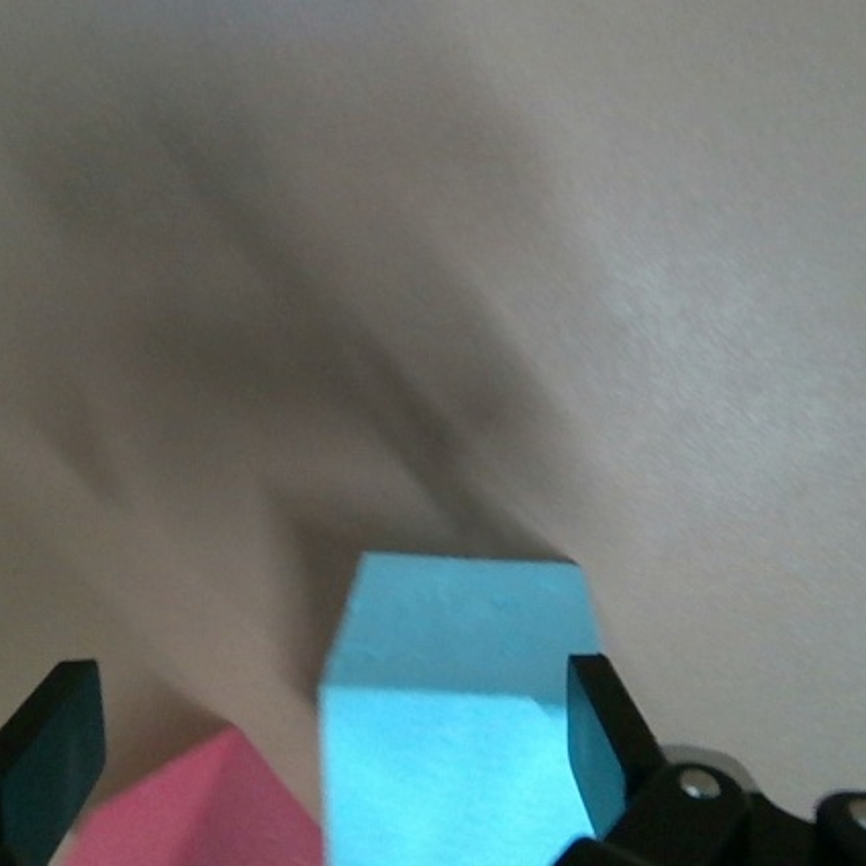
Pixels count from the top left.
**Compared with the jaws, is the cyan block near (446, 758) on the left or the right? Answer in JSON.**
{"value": "right"}

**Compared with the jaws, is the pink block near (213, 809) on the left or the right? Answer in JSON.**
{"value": "left"}

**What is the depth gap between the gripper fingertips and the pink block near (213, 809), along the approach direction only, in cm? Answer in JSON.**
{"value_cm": 3.6}

